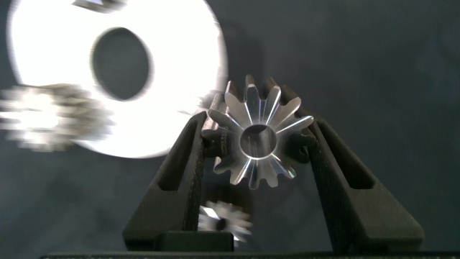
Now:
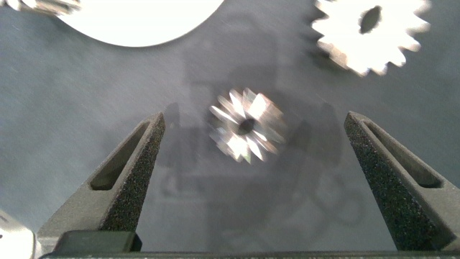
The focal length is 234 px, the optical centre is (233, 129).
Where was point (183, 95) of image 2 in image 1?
hidden
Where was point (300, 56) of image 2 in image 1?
hidden
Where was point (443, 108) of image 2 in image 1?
hidden
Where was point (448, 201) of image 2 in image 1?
on the gripper
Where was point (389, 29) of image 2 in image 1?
hidden
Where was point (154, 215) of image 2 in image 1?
out of view
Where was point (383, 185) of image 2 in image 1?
on the gripper
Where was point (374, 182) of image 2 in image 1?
on the gripper
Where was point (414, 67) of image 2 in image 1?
hidden
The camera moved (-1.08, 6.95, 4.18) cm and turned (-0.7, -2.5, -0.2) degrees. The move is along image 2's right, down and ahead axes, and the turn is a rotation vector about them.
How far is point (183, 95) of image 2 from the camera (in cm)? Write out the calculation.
In image 1: hidden, so can't triangulate
Estimated depth ≈ 15.7 cm
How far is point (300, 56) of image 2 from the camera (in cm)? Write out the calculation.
In image 1: hidden, so can't triangulate
Estimated depth ≈ 14.6 cm
